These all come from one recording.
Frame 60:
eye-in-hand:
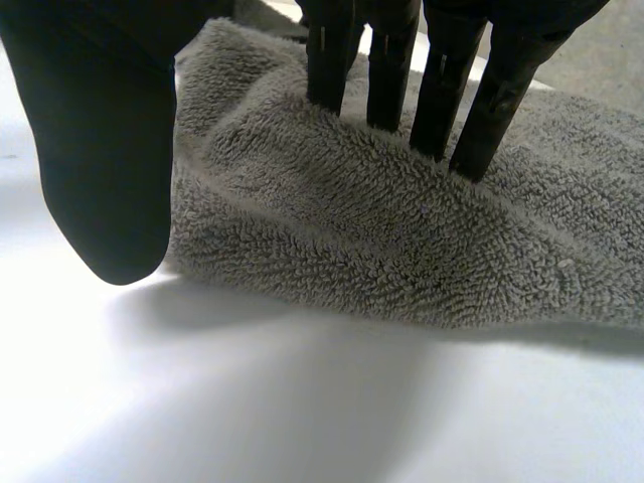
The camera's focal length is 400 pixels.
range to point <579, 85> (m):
0.661
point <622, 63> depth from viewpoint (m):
0.611
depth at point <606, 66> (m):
0.628
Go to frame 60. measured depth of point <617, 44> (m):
0.611
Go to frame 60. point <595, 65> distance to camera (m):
0.638
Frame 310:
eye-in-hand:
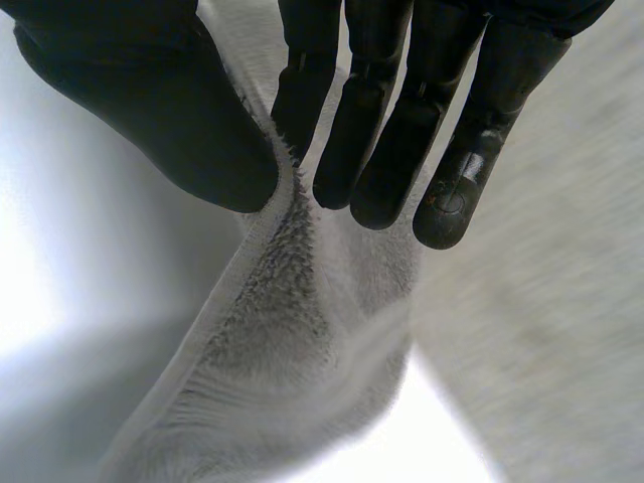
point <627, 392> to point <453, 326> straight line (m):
0.218
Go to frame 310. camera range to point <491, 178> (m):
0.552
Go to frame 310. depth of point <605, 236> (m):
0.494
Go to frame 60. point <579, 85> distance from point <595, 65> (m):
0.034
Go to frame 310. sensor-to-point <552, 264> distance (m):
0.521
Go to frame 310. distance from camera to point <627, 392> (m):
0.489
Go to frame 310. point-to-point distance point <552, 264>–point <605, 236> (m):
0.068
